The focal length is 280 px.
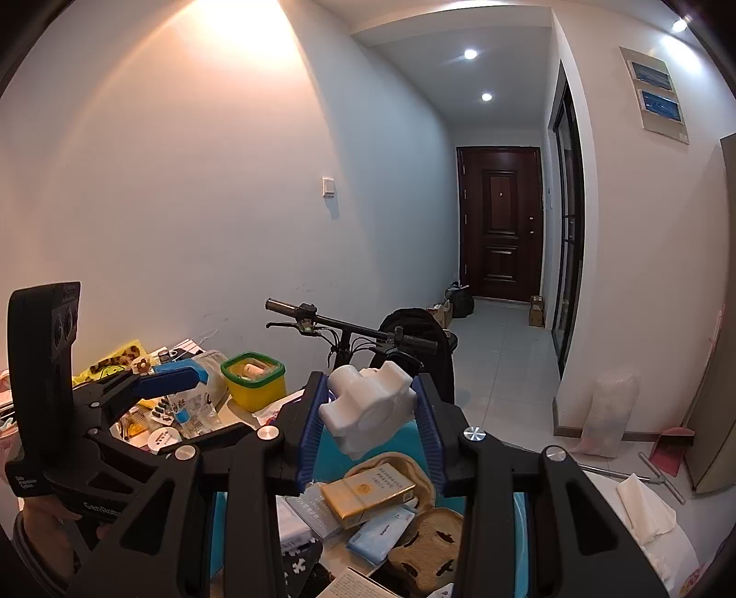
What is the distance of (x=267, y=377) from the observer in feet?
1.670

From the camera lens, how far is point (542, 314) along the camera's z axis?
2.783 meters

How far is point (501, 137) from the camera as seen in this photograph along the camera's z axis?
3029mm

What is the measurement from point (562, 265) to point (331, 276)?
7.520 ft

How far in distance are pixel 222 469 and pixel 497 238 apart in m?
4.005

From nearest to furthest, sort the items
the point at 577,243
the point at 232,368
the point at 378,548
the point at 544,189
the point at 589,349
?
the point at 378,548
the point at 232,368
the point at 589,349
the point at 577,243
the point at 544,189

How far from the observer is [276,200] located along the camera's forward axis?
40.48 inches

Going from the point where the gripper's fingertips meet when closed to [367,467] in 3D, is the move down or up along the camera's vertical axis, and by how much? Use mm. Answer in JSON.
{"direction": "down", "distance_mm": 164}

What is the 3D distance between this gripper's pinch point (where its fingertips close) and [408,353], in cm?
64.2

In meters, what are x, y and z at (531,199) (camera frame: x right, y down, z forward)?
(2.187, -1.424, 3.100)

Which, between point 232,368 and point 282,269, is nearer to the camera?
point 232,368

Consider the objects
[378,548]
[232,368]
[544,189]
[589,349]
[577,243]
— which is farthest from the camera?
[544,189]

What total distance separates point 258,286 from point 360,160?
977 millimetres

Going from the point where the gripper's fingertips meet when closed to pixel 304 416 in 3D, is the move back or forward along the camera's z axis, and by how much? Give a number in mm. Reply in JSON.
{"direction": "back", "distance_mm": 41}

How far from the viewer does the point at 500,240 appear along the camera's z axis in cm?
347.2

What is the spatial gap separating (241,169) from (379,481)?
3.322ft

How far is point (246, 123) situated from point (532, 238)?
11.816 feet

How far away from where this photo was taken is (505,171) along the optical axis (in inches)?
124.56

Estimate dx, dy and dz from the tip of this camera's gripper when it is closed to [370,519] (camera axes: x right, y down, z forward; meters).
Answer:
(0.003, 0.190, 0.112)

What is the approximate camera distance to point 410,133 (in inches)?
80.59

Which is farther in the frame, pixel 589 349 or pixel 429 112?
pixel 429 112

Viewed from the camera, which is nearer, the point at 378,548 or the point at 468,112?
the point at 378,548

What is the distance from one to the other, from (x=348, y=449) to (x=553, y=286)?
124.62 inches

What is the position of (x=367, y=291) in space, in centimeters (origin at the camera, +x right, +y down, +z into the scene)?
(0.5, -9.7, 172.0)

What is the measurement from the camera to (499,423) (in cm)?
144.3

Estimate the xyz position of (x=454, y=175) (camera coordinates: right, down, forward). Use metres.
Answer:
(1.188, -1.768, 3.396)

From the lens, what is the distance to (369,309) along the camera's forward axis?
1769 mm
